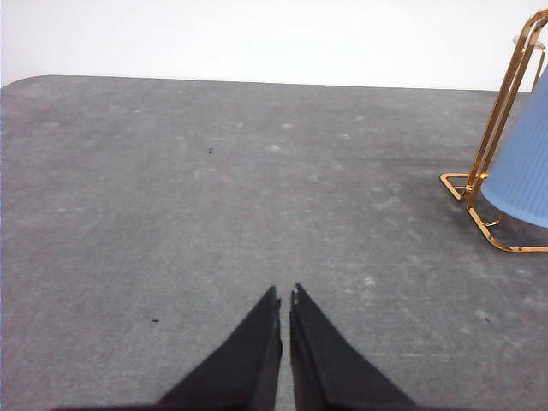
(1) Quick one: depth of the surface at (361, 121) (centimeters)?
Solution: about 56.4 cm
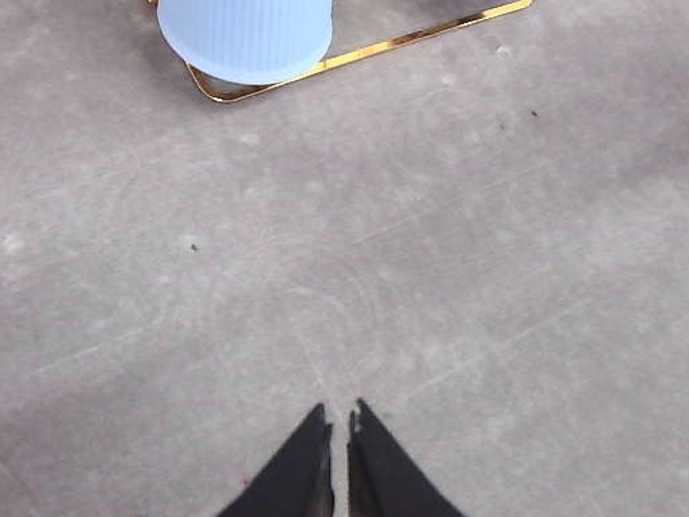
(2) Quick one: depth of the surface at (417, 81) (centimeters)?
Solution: about 36.9 cm
